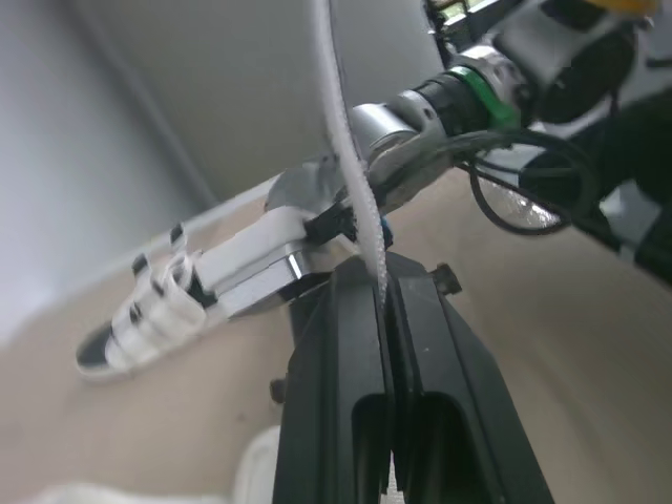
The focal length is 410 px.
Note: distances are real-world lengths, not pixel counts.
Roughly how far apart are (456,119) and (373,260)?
21.8 cm

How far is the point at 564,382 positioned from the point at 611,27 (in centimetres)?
20.4

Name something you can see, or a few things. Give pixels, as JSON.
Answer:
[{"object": "thin white strap", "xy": [353, 189]}]

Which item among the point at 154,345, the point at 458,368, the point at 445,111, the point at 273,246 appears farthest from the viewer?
the point at 154,345

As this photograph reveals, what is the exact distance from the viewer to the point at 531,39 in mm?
258

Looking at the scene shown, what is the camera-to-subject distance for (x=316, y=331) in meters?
0.068

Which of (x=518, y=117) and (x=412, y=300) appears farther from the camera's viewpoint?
(x=518, y=117)

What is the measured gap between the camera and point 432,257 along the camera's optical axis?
33.5cm

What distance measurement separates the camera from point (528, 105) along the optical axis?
27.0cm

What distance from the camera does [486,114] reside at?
0.269m

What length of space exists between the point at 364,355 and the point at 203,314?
354 millimetres

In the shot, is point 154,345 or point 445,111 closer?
point 445,111

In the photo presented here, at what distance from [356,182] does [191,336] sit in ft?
1.220

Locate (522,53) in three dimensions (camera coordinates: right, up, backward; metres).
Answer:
(0.116, 0.126, -0.261)

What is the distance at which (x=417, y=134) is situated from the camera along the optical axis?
0.824 feet

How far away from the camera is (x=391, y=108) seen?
0.269 m

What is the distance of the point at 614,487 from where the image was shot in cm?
15.1

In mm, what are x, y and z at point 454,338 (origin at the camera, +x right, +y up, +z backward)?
(18, -14, -66)
